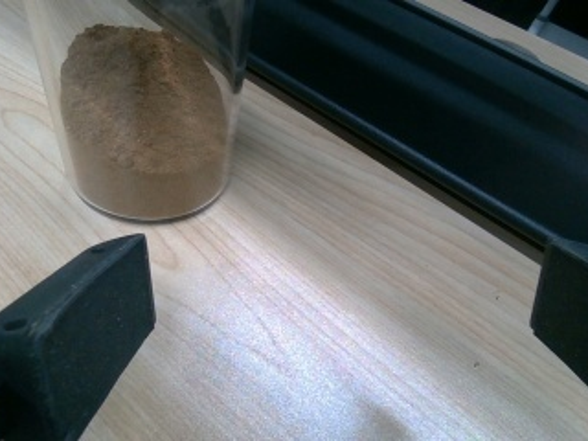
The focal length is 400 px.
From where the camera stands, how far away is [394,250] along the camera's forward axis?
207 millimetres

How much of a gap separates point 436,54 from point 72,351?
0.383m

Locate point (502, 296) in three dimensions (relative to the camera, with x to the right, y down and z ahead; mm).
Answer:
(106, 39, 200)

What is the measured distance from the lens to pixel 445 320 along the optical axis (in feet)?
0.603

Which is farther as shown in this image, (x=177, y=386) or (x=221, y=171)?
(x=221, y=171)

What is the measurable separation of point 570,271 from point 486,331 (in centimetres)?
11.9

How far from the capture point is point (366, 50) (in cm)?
33.4

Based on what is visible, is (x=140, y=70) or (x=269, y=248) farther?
(x=269, y=248)

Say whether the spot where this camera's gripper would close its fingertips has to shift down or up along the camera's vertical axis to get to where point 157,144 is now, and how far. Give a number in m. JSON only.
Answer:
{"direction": "up", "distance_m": 0.037}

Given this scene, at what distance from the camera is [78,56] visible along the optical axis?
0.137 metres

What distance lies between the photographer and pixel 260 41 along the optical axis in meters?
0.308

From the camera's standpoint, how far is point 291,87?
0.278 m

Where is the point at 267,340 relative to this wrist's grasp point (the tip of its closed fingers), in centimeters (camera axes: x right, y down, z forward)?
(-2.3, 4.2, 5.0)

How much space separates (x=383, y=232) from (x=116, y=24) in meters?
0.152

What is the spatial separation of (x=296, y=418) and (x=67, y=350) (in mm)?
103

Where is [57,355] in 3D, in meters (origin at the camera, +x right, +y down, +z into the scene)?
(-0.035, 0.020, 0.061)

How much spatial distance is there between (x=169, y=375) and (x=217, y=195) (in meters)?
0.093

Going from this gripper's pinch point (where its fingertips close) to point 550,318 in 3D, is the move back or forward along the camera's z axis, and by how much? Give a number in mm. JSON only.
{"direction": "back", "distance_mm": 27}

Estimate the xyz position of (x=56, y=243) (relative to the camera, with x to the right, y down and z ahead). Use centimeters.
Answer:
(-10.3, 1.0, 17.5)

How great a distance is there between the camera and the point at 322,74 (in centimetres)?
29.0

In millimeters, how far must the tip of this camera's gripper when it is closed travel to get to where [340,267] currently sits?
84

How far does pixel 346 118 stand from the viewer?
0.860 feet

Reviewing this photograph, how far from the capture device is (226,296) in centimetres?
17.2

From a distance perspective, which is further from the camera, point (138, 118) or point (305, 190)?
point (305, 190)
